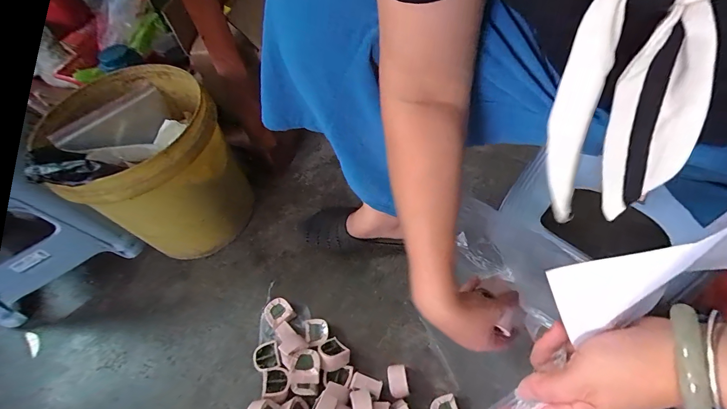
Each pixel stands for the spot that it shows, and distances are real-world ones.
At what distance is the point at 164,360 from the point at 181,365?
0.113 feet

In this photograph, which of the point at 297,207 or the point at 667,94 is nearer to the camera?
the point at 667,94

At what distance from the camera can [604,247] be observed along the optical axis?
2.271 ft

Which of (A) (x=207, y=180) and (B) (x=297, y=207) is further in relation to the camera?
(B) (x=297, y=207)

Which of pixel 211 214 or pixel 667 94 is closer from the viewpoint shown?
pixel 667 94

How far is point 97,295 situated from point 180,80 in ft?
1.536

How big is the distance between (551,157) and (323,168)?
2.266 ft

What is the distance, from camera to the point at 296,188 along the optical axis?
32.66 inches

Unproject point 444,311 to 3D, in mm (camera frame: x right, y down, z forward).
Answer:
(86, 113, 366)

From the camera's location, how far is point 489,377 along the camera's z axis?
1.819 ft

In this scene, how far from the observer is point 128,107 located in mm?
611

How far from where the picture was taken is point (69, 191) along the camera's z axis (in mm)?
493

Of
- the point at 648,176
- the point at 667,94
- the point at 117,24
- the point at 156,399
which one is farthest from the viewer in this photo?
the point at 117,24

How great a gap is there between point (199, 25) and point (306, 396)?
612 millimetres

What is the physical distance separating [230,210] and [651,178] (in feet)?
2.191

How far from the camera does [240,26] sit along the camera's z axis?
0.630 meters

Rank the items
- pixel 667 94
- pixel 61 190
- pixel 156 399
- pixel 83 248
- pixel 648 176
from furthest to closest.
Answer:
pixel 83 248 → pixel 156 399 → pixel 61 190 → pixel 648 176 → pixel 667 94

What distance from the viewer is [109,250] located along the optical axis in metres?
0.697

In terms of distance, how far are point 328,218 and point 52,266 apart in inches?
20.33

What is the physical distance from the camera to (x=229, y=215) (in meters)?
0.705

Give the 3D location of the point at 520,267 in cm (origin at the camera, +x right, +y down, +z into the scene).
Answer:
(26.2, 10.4, 57.4)

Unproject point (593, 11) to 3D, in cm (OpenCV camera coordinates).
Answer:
(9.8, -8.2, 14.7)

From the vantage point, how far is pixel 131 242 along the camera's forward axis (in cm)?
72.2
